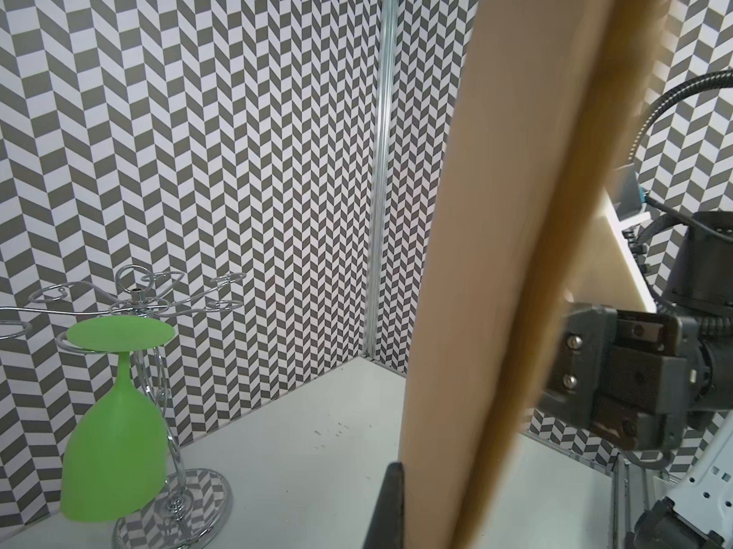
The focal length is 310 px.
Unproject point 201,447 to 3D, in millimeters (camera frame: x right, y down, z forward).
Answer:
(-312, 309, 590)

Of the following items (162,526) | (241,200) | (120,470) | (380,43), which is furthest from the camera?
(380,43)

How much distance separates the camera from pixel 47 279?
0.469m

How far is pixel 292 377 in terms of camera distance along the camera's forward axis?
31.83 inches

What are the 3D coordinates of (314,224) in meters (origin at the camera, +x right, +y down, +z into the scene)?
(-0.124, -0.112, 0.770)

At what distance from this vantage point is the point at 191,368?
0.624m

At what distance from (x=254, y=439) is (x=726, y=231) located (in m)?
0.707

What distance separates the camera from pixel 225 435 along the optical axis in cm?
61.9

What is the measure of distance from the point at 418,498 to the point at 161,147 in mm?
619

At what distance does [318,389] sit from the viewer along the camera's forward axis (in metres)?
0.784

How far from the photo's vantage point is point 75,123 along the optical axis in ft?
1.507

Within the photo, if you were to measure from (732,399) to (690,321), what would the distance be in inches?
3.27

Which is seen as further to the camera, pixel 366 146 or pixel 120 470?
pixel 366 146

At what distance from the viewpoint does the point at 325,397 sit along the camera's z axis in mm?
754

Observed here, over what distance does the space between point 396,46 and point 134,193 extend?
655 mm

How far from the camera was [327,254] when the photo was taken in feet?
2.703

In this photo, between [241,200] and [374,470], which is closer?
[374,470]

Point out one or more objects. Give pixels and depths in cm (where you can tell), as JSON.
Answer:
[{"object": "upside-down green goblet", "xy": [115, 427], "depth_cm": 31.2}, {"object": "wire rack", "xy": [138, 304]}, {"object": "bag", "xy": [471, 286]}]
